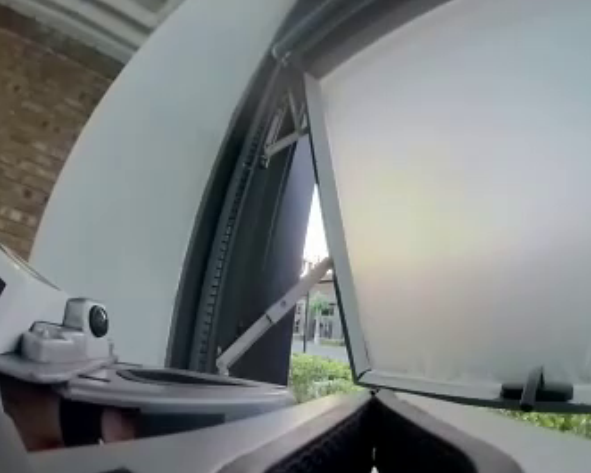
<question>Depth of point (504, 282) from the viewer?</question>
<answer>About 33.6 cm</answer>
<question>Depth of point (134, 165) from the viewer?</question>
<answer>About 46.9 cm</answer>
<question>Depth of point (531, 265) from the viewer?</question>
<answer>About 30.3 cm</answer>
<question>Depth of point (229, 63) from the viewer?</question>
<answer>About 61.2 cm</answer>
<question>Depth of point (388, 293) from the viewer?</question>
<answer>About 51.1 cm</answer>
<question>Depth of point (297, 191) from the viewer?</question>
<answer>About 61.4 cm</answer>
